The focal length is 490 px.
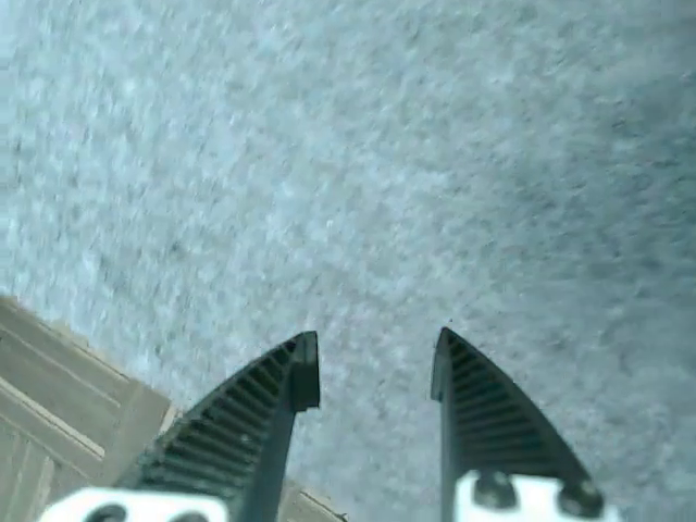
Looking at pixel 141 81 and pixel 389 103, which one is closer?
pixel 389 103

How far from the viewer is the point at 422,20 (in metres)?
0.188

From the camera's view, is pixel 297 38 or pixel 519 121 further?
pixel 297 38

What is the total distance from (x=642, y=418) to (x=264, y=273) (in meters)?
0.162

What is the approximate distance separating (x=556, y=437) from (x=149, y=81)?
22.3 cm

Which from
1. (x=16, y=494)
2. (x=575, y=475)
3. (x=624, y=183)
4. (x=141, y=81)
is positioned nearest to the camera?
(x=575, y=475)

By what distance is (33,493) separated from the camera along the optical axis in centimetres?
128.2

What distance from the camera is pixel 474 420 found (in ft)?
0.316

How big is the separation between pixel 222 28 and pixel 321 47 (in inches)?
1.84

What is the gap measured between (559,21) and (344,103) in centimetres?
8.4

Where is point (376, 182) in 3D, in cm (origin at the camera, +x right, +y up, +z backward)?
(1.3, 3.3, -20.3)

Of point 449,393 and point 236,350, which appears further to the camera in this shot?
point 236,350

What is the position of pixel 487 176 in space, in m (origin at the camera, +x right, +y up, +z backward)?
(0.054, 0.033, -0.189)

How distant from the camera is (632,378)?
0.601ft

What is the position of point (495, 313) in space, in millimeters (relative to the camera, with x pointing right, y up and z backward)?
(59, -21, -195)

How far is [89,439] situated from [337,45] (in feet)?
4.171

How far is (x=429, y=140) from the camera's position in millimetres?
194

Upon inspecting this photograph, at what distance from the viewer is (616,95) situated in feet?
0.564

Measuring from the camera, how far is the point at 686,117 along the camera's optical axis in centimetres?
16.6

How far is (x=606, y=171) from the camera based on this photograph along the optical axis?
17.6cm

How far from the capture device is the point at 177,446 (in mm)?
89

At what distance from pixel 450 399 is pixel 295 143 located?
0.464ft

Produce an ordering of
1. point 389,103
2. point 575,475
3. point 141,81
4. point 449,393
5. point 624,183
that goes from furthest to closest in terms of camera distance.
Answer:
point 141,81 → point 389,103 → point 624,183 → point 449,393 → point 575,475
